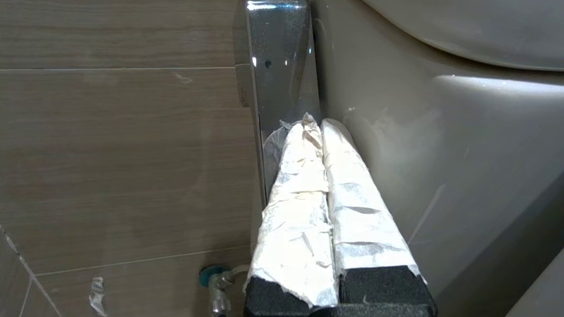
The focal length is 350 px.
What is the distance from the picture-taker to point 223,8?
30.1 centimetres

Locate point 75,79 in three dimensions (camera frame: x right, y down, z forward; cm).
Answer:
(-18.4, -7.1, 31.2)

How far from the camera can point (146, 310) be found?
65.6 cm

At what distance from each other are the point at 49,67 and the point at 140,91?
7.6cm

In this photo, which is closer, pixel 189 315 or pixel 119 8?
pixel 119 8

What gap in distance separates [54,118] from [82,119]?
2.4 cm

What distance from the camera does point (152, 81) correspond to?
0.338m

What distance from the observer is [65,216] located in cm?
44.8

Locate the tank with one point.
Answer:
[478, 132]

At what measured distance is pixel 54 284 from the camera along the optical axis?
55.5cm

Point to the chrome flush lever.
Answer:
[276, 55]

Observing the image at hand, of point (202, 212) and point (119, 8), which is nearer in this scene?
point (119, 8)

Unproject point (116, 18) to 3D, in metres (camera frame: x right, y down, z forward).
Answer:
(-0.135, -0.114, 0.283)

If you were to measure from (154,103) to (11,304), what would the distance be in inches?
13.44

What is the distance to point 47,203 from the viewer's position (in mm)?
421

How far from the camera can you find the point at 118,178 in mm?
425

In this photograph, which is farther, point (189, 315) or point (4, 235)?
point (189, 315)

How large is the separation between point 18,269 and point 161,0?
1.398ft

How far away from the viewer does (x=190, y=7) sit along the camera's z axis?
29.3 cm

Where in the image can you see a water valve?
[215,286]
